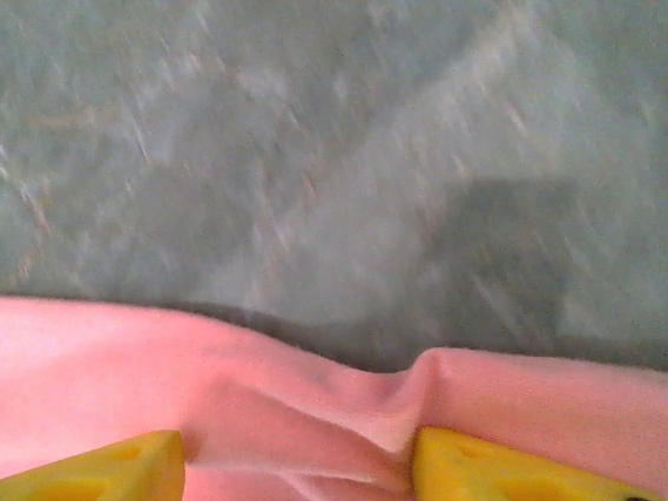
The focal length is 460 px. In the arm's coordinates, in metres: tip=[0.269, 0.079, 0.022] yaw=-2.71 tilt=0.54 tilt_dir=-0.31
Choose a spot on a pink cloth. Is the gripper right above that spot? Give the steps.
Pink cloth: at (298, 439)
Going straight down, the gripper lands at: (299, 450)
Gap right in the picture: about 0.000 m
Gap up in the picture: about 0.002 m
Picture right, in the arm's axes = (cos(yaw), sin(yaw)) = (cos(-2.71), sin(-2.71)) = (-0.908, -0.418)
Picture up, in the arm's axes = (-sin(yaw), cos(yaw)) = (0.418, -0.908)
Move = gap right * picture right + gap up * picture up = 0.000 * (-0.908, -0.418) + 0.002 * (0.418, -0.908) = (0.001, -0.002) m
Goal = tip + move = (0.269, 0.079) + (0.001, -0.002) = (0.270, 0.077) m
Distance to move = sqrt(0.001^2 + (-0.002)^2) = 0.002 m
Lined up (within 0.02 m)? 0.002 < 0.02, so yes
